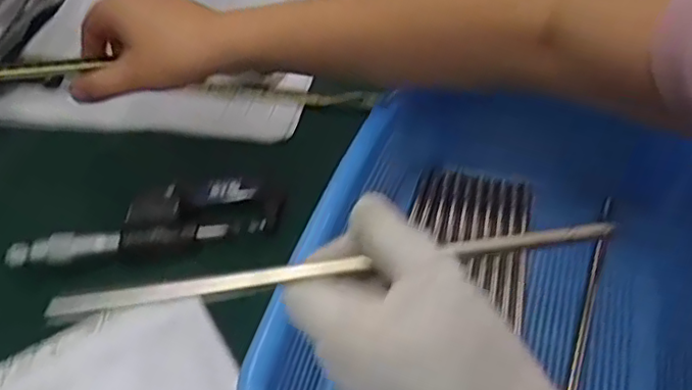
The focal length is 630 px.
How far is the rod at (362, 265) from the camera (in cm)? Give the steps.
Opposite edges: (43, 313), (614, 225)
Actual size: about 23.9 cm
Apparent size = sqrt((614 - 43)^2 + (313 - 225)^2) = 578 px
Depth = focal length * actual size / apparent size = 630 * 23.9 / 578 = 26.1 cm
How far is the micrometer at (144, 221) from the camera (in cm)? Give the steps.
Opposite edges: (8, 248), (285, 195)
Actual size: about 20.2 cm
Apparent size = sqrt((285 - 8)^2 + (248 - 195)^2) = 282 px
Depth = focal length * actual size / apparent size = 630 * 20.2 / 282 = 45.1 cm
